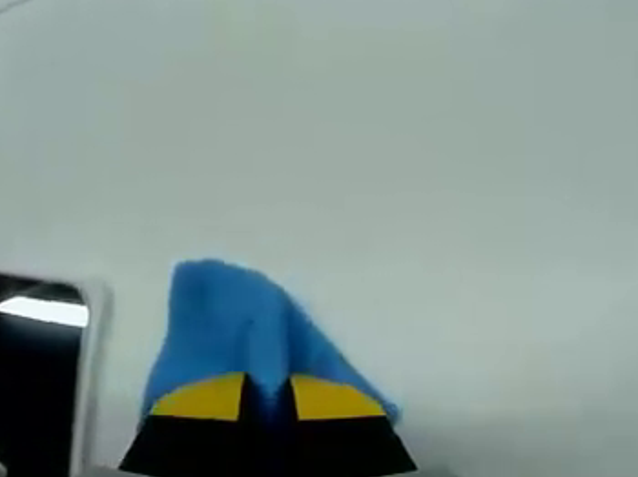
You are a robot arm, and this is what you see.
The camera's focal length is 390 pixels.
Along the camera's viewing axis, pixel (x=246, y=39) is twenty-one centimetres out.
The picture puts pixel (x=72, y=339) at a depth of fourteen centimetres.
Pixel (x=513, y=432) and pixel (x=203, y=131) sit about nineteen centimetres from each other.
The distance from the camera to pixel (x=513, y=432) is twelve centimetres.
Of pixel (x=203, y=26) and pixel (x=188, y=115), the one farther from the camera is pixel (x=203, y=26).
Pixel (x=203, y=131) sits eighteen centimetres from the camera.
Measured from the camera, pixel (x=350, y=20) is twenty-one centimetres away.
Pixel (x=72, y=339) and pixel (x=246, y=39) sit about nineteen centimetres from each other.
